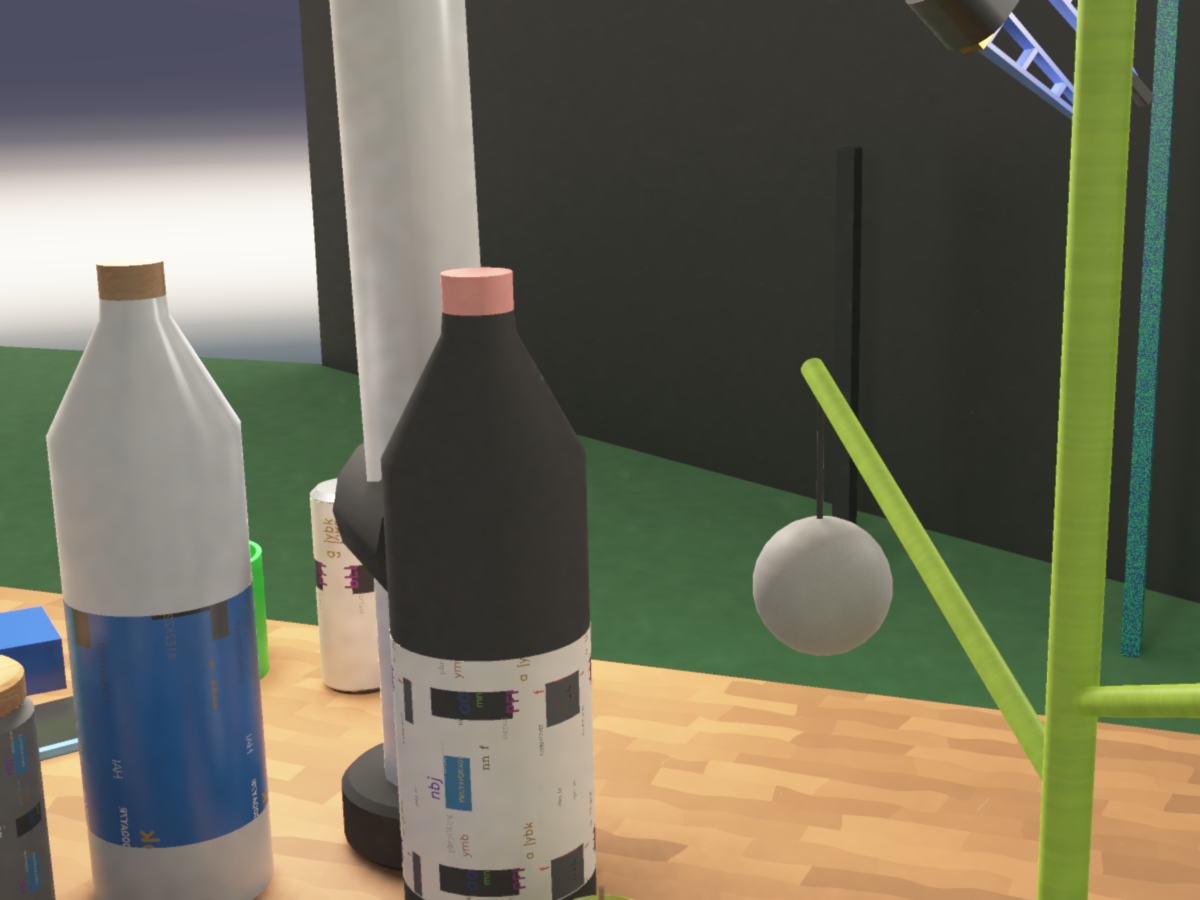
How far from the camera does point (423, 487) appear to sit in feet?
2.171

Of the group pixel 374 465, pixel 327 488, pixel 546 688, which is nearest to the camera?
pixel 546 688

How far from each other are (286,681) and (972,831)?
18.28 inches

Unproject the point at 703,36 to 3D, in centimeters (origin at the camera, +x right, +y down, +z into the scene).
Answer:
(26.0, -103.9, 408.4)

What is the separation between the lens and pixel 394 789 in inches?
32.77

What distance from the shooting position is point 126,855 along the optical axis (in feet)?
2.521

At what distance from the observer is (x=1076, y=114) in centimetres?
37.5

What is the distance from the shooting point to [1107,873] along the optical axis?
80.3 cm

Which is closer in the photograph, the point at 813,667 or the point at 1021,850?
the point at 1021,850

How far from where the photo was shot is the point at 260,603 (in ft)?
3.529

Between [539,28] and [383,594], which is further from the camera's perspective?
[539,28]

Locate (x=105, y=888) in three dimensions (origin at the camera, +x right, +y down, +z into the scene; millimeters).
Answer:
(-238, 211, 782)

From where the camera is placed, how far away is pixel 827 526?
0.552m

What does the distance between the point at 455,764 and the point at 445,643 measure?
5.4cm

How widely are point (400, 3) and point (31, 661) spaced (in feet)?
1.792

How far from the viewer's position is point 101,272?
2.407ft

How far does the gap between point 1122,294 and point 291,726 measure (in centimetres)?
260.7
